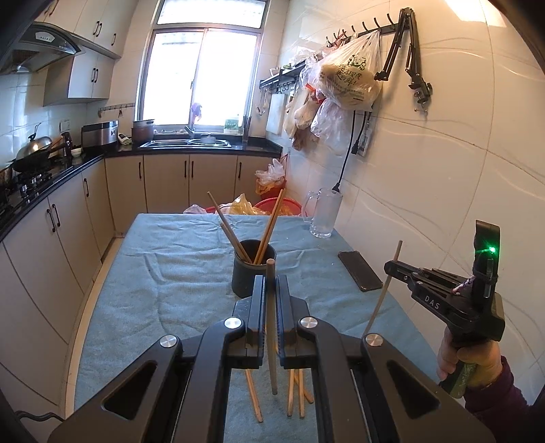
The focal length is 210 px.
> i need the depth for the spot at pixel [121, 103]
The spot at pixel [121, 103] sits about 54.2 inches away.
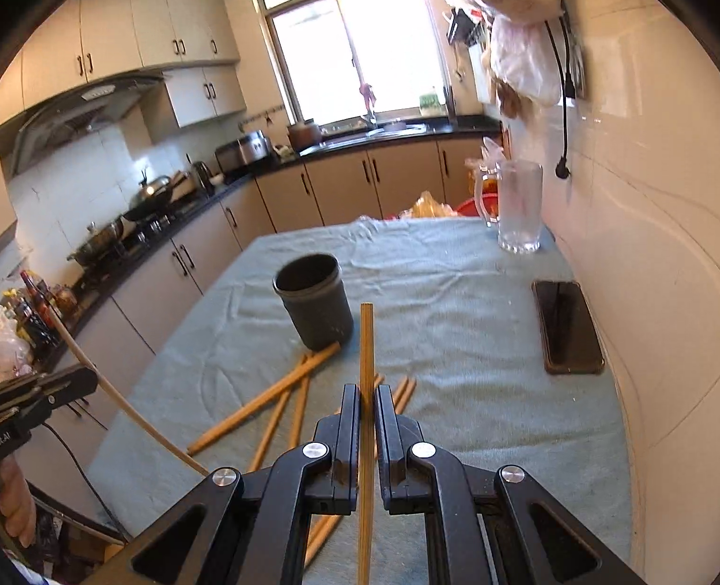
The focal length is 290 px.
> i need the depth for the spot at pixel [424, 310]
The spot at pixel [424, 310] sits about 15.3 inches away.
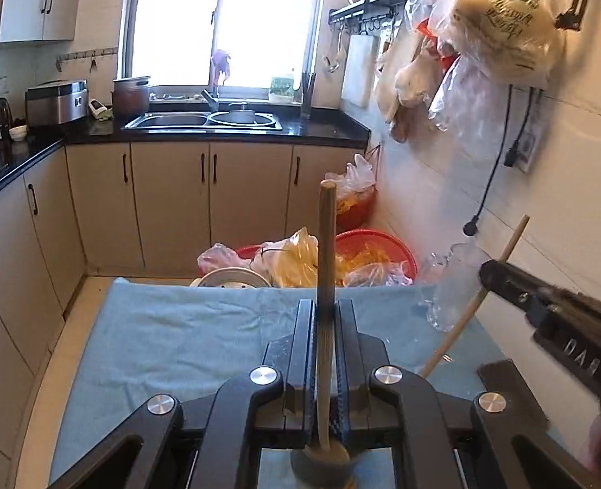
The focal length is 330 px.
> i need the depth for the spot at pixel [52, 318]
The spot at pixel [52, 318] sits about 45.9 inches away.
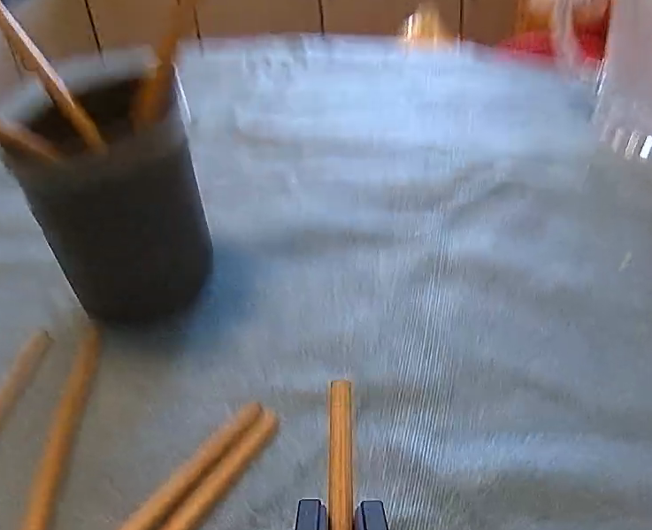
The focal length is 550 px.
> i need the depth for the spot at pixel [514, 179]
The spot at pixel [514, 179] sits about 12.8 inches away.
